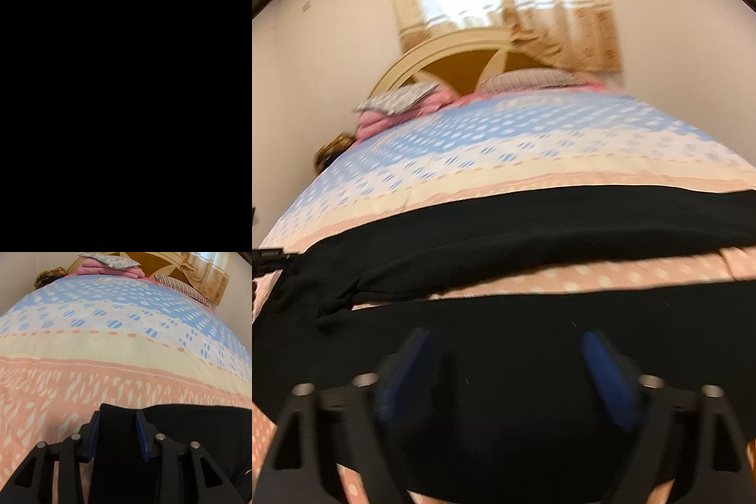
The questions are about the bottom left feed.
**the depth at the point at column 166, row 415 (centimetres)?**
The point at column 166, row 415 sits about 13.4 cm away.

**What depth would a depth sensor at the camera report for the quilt at pixel column 101, row 348 (centimetres)?**
Estimated at 16.8 cm.

**I need the actual distance from the point at column 187, row 360 to the quilt at pixel column 101, row 348, not the on-screen one. Give it in centimetres.**
~15.3 cm

**Could you estimate how far the point at column 74, row 287 is from the camera (centimetres)?**
Roughly 37.7 cm from the viewpoint.

